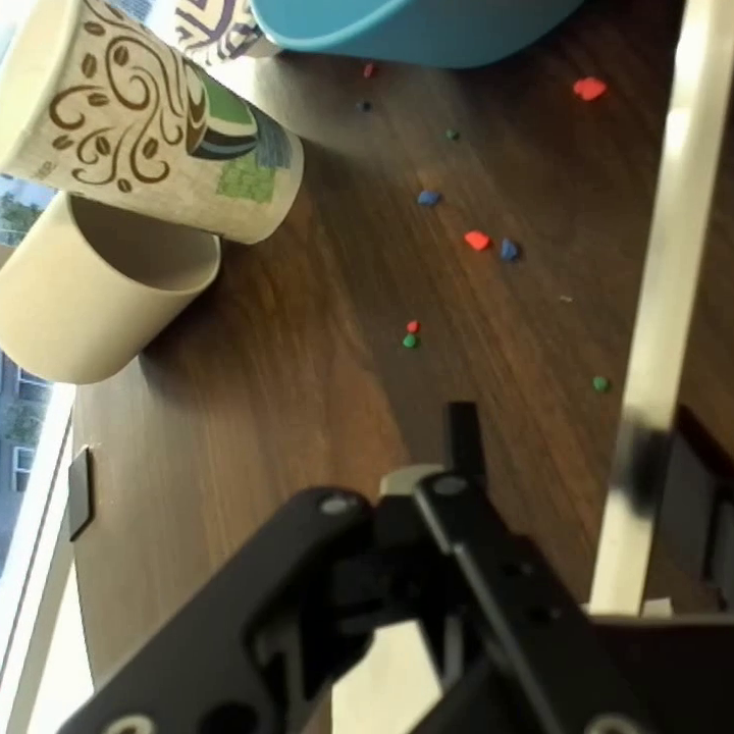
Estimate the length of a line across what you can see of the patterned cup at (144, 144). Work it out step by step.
Actual size ≈ 6.6 cm
Opposite edges: (126, 208), (173, 48)
Size in pixels = √((173 - 126)² + (208 - 48)²) = 167 px
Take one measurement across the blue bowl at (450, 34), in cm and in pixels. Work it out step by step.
Actual size ≈ 9.1 cm
Opposite edges: (266, 34), (543, 34)
Size in pixels = 543 - 266 = 277 px
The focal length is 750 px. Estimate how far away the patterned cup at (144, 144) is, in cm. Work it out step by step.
Depth = focal length · actual size / size in pixels = 750 · 6.6 / 167 = 29.6 cm
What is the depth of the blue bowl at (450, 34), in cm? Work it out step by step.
Depth = focal length · actual size / size in pixels = 750 · 9.1 / 277 = 24.6 cm
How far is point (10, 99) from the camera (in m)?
0.294
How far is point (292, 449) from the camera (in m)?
0.297
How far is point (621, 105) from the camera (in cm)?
22.4
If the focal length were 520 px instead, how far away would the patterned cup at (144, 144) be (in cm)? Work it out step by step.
Depth = focal length · actual size / size in pixels = 520 · 6.6 / 167 = 20.6 cm
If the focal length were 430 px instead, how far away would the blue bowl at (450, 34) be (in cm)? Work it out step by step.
Depth = focal length · actual size / size in pixels = 430 · 9.1 / 277 = 14.1 cm
